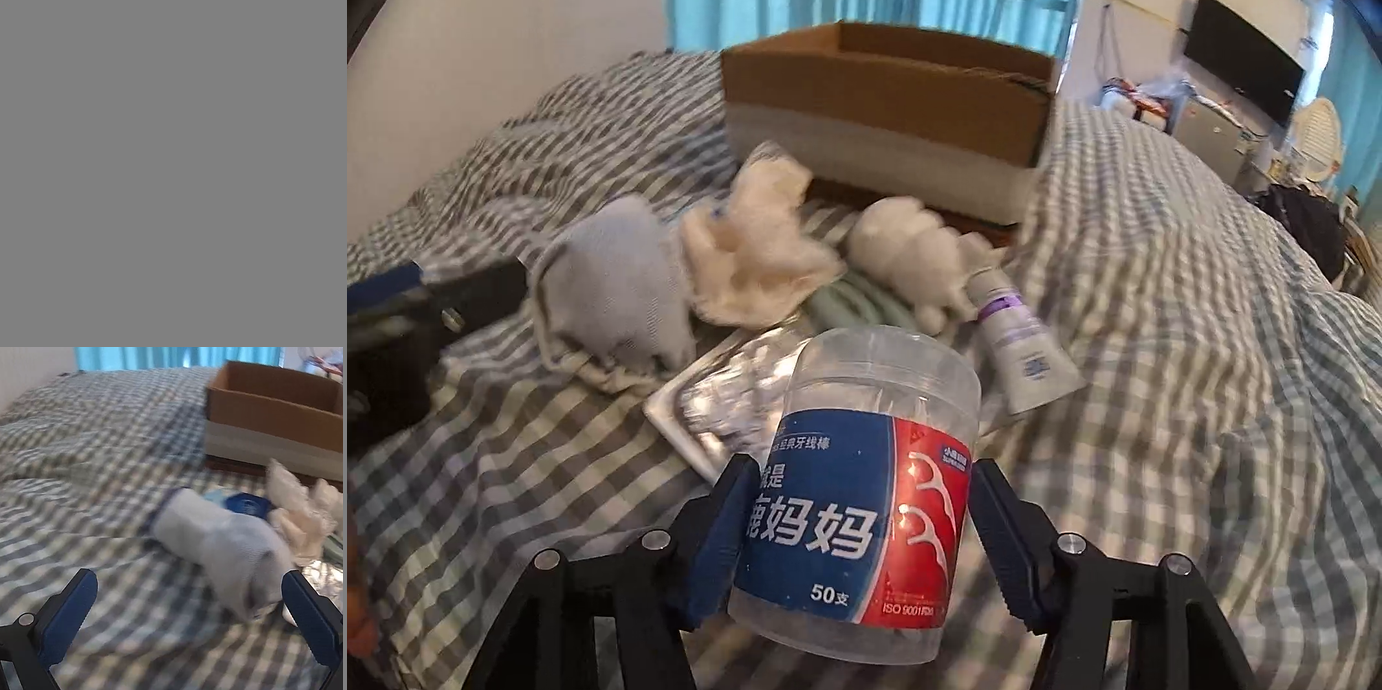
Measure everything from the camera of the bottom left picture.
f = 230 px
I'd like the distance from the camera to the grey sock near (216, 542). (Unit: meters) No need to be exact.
0.14

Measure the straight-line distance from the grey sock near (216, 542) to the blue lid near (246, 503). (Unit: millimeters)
94

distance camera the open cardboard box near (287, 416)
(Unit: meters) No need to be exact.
0.20

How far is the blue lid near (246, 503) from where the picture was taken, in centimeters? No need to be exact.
22

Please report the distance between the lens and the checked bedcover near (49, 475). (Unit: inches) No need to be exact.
12

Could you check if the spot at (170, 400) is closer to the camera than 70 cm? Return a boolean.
True

